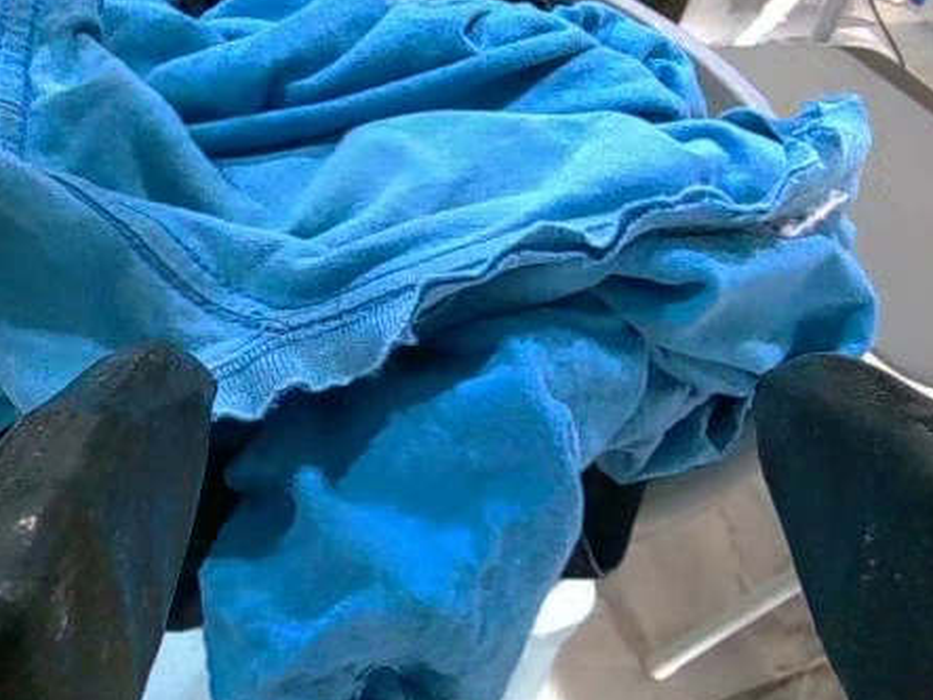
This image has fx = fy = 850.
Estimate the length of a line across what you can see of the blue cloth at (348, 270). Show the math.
Physical size ≈ 17.7 cm
Edge pixels: (212, 685), (438, 0)
Size in pixels = √((438 - 212)² + (685 - 0)²) = 721 px
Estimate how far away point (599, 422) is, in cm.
17.8
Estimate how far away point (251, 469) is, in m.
0.171
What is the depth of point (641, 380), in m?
0.183
